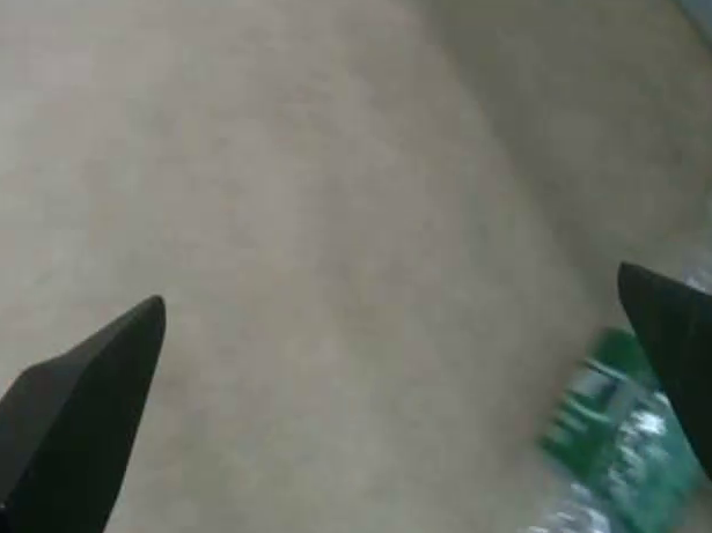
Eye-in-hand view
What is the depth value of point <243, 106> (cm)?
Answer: 38.3
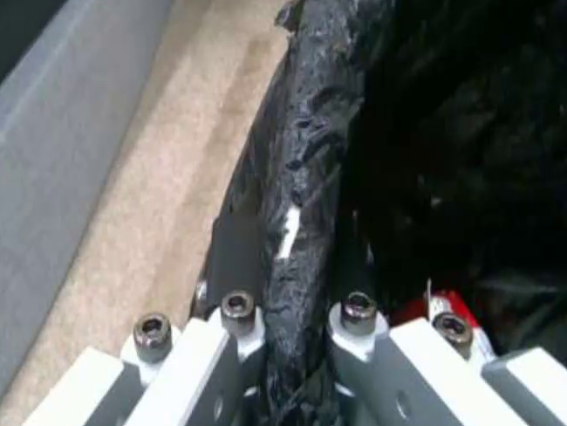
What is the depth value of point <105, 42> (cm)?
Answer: 60.7
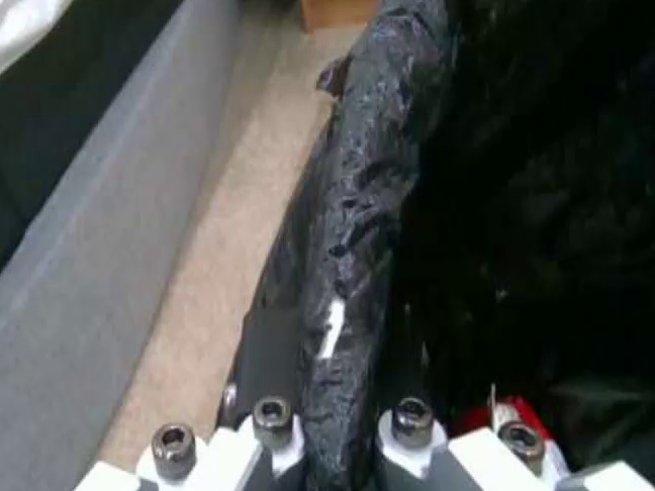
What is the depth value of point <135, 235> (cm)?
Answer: 58.7
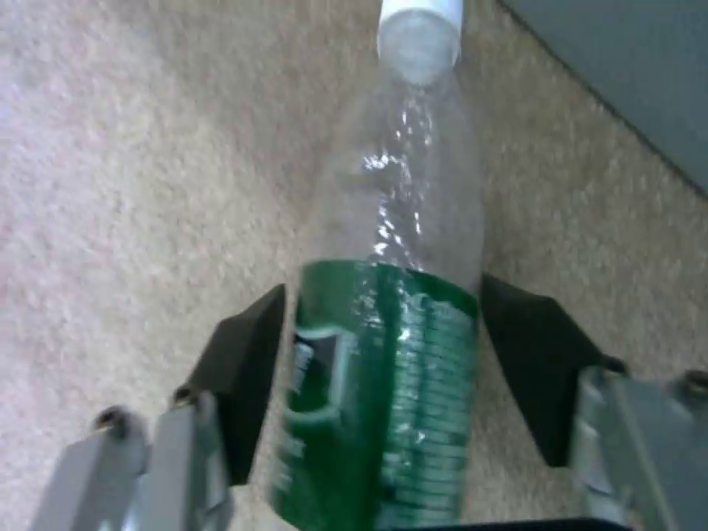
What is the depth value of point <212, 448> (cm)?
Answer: 7.6
